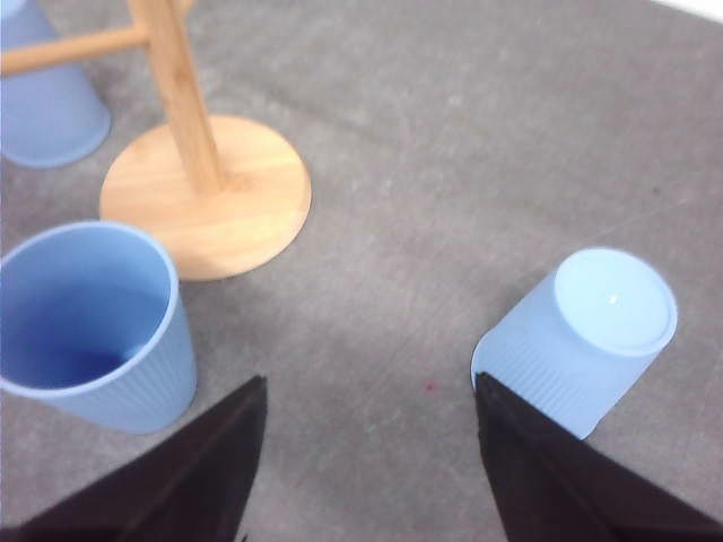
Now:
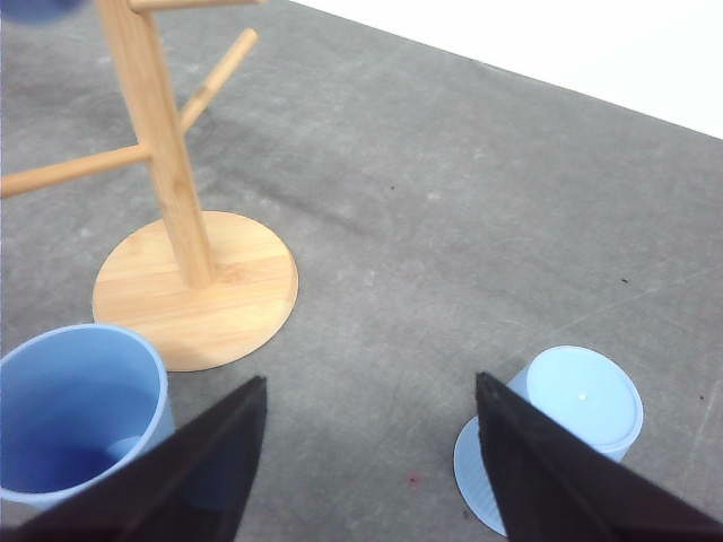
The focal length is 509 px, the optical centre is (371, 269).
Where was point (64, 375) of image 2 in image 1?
[72, 277]
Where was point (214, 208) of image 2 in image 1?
[220, 113]
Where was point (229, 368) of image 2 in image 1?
[243, 278]
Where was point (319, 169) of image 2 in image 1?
[331, 72]
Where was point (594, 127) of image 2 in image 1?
[631, 25]
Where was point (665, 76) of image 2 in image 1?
out of view
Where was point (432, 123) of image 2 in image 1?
[453, 21]
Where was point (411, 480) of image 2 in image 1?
[428, 387]
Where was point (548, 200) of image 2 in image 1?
[578, 105]
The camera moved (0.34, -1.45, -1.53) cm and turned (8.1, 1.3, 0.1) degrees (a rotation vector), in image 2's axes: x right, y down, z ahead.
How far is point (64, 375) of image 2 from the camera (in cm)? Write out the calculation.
In image 1: (72, 277)
Lens distortion: small
With the camera's turn undone = (72, 277) rotated by (-8.1, -1.3, -0.1) degrees = (52, 351)
Shift in y = 351 − 375 = -24 px
Pixels from centre = 351 − 269 = 82 px
Depth = (focal length × move down − pixels from centre × move ahead) ÷ shift = (509 × (-1.45) − 82 × (-1.53)) ÷ (-24) = (-738.05 − (-125.46)) ÷ (-24) = -612.59 ÷ (-24) = 25.5 cm
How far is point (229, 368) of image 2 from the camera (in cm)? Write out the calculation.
In image 1: (243, 278)
Lens distortion: small
With the camera's turn undone = (243, 278) rotated by (-8.1, -1.3, -0.1) degrees = (229, 351)
Shift in y = 351 − 368 = -17 px
Pixels from centre = 351 − 269 = 82 px
Depth = (focal length × move down − pixels from centre × move ahead) ÷ shift = (509 × (-1.45) − 82 × (-1.53)) ÷ (-17) = (-738.05 − (-125.46)) ÷ (-17) = -612.59 ÷ (-17) = 36.0 cm
